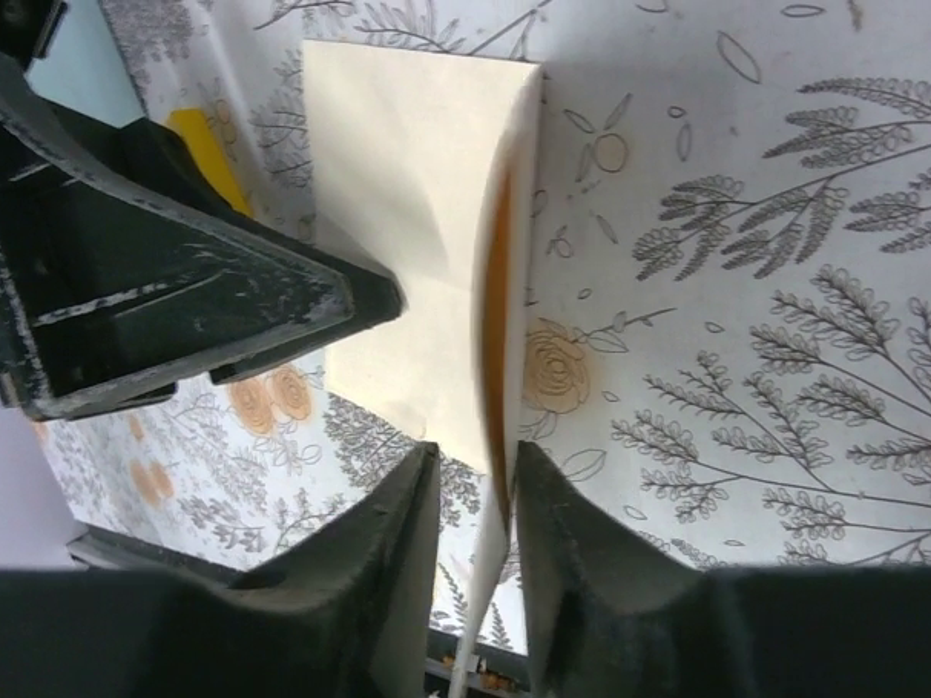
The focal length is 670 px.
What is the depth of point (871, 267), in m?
0.133
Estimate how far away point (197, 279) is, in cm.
17.6
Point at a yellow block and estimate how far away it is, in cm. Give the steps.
Pixel: (187, 121)
Edge pixels: (178, 110), (250, 209)
Apparent size = sqrt((250 - 178)**2 + (209 - 110)**2) = 122 px
Physical size ~ 4.7 cm
Distance from the camera = focal length * physical size / apparent size = 670 * 4.7 / 122 = 25.8 cm
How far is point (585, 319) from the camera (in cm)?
18.2
